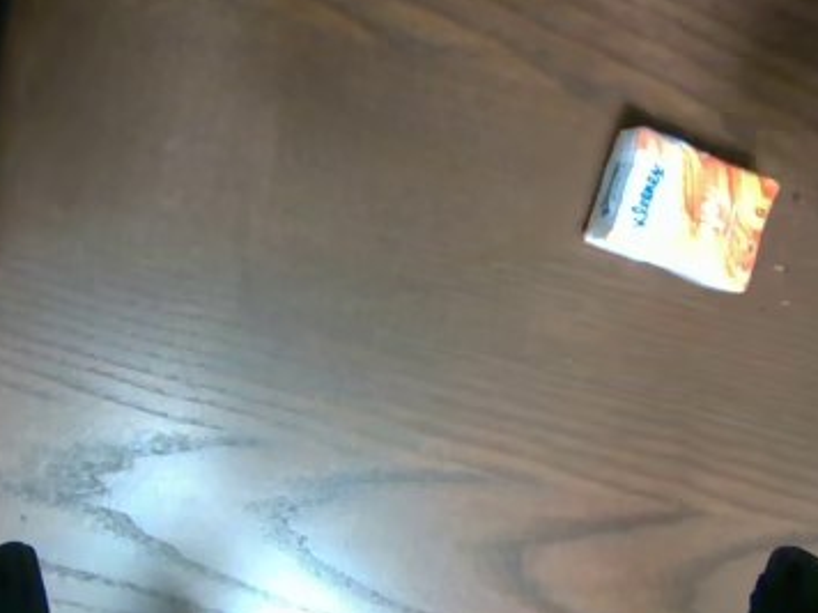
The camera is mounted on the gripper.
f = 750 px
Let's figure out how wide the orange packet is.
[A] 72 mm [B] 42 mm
[A]
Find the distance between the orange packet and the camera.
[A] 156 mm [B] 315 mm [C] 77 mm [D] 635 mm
[B]
